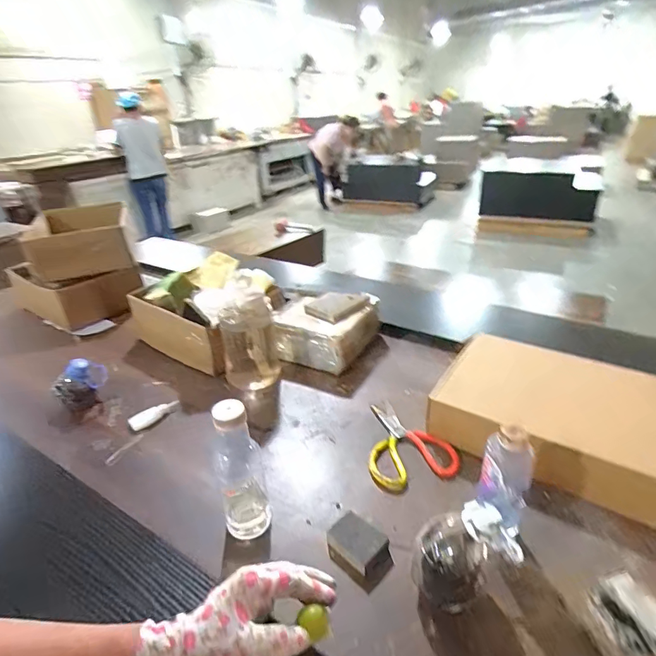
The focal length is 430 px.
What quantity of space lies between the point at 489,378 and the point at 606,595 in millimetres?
368

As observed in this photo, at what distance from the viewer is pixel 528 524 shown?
0.590 metres

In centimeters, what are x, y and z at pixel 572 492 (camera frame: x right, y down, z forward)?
(35.2, 23.6, 61.8)

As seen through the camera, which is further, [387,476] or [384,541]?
[387,476]

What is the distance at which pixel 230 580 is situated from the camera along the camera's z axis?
1.257 feet

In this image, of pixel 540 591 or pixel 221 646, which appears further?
pixel 540 591

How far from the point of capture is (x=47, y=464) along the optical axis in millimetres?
602

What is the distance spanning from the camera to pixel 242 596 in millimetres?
369

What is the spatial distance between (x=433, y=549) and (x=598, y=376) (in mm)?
443

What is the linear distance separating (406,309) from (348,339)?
403 millimetres

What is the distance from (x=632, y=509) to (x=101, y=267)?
1.299 metres

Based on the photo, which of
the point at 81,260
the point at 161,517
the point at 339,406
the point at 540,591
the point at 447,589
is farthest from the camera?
the point at 81,260

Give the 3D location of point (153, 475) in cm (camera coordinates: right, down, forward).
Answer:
(-28.7, 24.3, 70.7)

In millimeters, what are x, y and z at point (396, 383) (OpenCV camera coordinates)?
(139, 112, 873)

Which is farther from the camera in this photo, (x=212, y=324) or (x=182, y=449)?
(x=212, y=324)

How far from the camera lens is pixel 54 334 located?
3.732ft

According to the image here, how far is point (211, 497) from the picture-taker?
65.7 cm

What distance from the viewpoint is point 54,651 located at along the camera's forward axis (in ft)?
1.106

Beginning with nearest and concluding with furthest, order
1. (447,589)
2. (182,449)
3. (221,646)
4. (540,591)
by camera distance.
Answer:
(221,646), (447,589), (540,591), (182,449)

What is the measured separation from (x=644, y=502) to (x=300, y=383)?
1.983 ft

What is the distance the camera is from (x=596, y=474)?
0.597 metres

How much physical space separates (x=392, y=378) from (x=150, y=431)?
1.563 feet

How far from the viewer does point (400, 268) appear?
2.537 metres
